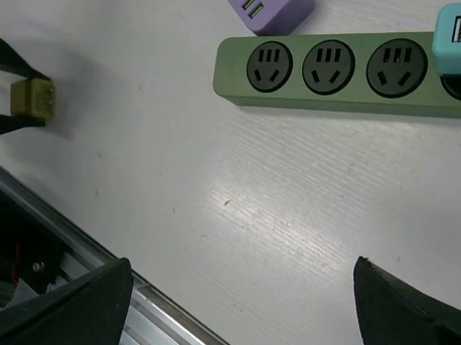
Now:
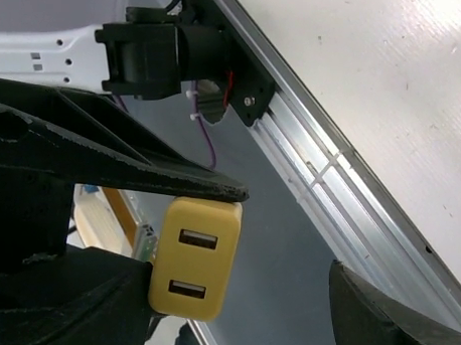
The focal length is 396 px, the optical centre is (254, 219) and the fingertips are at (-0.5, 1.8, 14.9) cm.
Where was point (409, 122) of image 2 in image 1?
[183, 239]
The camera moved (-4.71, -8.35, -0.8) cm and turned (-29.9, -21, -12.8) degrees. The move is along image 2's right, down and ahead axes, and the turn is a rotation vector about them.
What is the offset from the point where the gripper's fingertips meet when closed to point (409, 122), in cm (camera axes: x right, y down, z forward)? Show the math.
In image 1: (183, 239)
Lens distortion: small
With the camera's turn undone = (183, 239) rotated by (29.9, 21, 12.8) degrees = (356, 15)
Disparity in y = 15 - 122 = -107 px
Pixels from centre = 15 - 219 = -204 px
Depth = (focal length × move down - pixels from centre × move ahead) / disparity = (396 × (-8.35) - (-204) × (-0.8)) / (-107) = (-3306.6 - 163.2) / (-107) = -3469.8 / (-107) = 32.4 cm
Right of the camera = (x - centre x) × depth / focal length = (409 - 254) × 32.4 / 396 = 12.7 cm
Down from the camera = (y - centre y) × depth / focal length = (122 - 219) × 32.4 / 396 = -7.9 cm
Offset = (right, down, depth) - fingertips = (12.7, -7.9, 32.4) - (-0.5, 1.8, 14.9) = (13.2, -9.7, 17.5) cm
Between the fingers? no
